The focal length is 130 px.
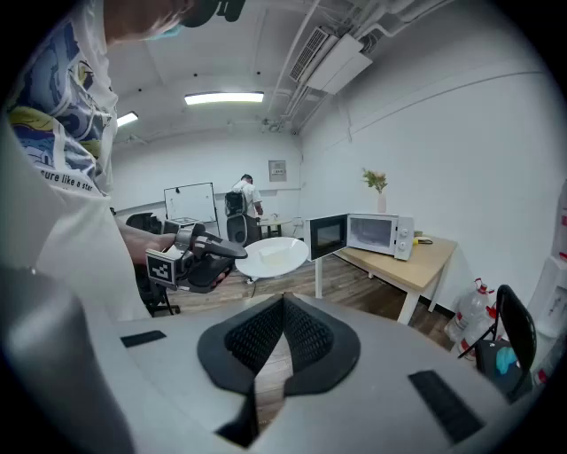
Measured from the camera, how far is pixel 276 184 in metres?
3.43

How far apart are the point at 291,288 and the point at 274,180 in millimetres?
2699

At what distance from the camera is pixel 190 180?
2722 millimetres

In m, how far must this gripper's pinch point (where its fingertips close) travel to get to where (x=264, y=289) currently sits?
1.72

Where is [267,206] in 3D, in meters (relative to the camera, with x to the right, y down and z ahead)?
(-0.443, -0.548, 3.431)

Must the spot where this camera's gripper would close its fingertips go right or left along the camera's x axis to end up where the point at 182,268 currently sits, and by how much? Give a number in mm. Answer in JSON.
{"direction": "left", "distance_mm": 157}

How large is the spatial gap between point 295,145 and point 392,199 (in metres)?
3.04

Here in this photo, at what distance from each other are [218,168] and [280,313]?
3546 millimetres

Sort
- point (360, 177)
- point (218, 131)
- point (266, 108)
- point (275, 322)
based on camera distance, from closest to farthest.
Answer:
point (275, 322)
point (360, 177)
point (266, 108)
point (218, 131)

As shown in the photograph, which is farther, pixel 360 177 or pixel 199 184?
pixel 199 184

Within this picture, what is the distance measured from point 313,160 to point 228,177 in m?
2.10

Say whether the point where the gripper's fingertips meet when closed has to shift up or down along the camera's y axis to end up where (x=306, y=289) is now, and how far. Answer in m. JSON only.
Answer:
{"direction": "down", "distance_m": 0.725}

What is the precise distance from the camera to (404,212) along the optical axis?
119.1 centimetres

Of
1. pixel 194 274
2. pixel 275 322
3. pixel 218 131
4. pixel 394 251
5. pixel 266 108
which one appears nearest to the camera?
pixel 275 322

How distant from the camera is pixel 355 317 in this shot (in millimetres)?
68

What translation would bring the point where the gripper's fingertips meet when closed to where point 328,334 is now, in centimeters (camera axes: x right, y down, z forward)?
(3.1, 0.5, -4.8)

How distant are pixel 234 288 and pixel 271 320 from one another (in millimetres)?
1890

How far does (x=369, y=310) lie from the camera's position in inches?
41.61

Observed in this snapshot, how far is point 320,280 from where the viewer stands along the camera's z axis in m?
1.31

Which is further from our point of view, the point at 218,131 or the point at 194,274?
the point at 218,131

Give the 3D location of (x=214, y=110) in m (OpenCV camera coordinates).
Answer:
(-1.481, -2.499, 2.126)

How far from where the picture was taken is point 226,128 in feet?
9.08

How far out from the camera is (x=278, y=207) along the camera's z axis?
354.4 centimetres

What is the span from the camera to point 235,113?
92.51 inches

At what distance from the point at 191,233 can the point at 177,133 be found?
4.06 metres

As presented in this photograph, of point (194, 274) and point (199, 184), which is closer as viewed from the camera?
point (194, 274)

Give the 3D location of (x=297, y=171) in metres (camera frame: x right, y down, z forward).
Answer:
(0.365, -1.555, 3.562)
